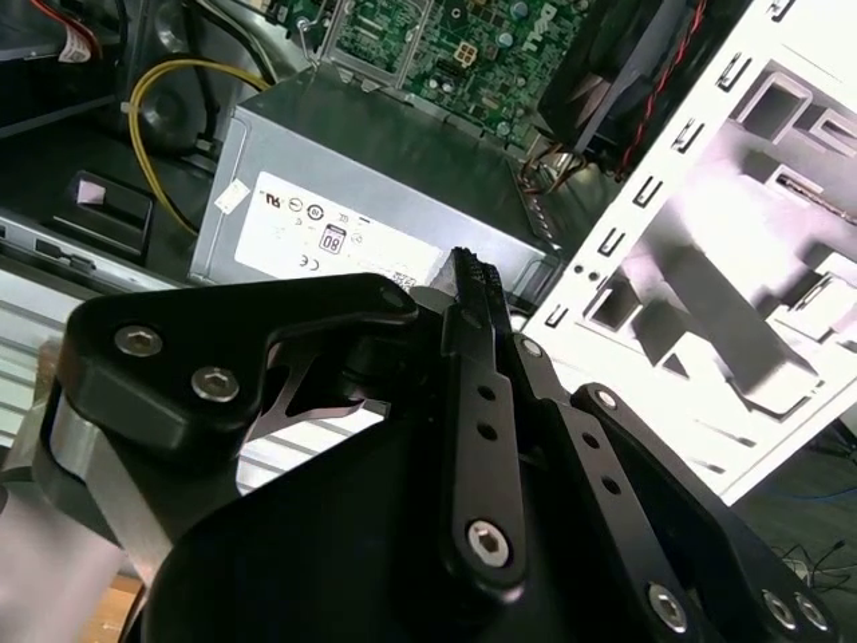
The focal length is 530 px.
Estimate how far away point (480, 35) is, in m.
0.301
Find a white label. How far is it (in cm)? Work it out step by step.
Position in the image: (236, 190)
Opposite edges: (220, 209), (244, 183)
Apparent size = sqrt((244 - 220)**2 + (209 - 183)**2) = 35 px
True size ~ 1.5 cm
Depth = focal length * true size / apparent size = 530 * 1.5 / 35 = 22.7 cm
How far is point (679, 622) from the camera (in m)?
0.061
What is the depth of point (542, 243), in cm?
22.6
